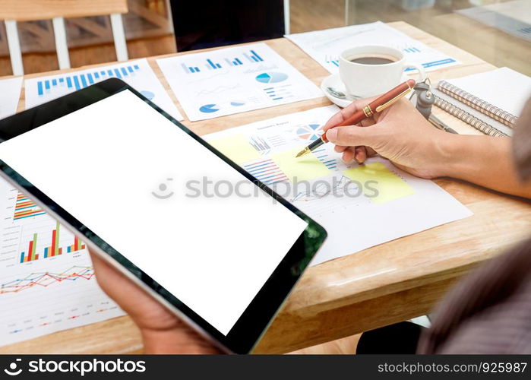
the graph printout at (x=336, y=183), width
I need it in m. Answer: I'd estimate 0.170 metres.
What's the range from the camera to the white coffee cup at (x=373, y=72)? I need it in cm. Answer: Around 88.6 centimetres.
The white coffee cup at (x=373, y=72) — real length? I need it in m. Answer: It measures roughly 0.102 metres.
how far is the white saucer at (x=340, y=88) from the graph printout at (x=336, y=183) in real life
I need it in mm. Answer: ~215 millimetres
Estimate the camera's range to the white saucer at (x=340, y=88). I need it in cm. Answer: It's 95.5 centimetres away.
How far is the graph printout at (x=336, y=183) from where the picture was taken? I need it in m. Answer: Somewhere near 0.784 metres.
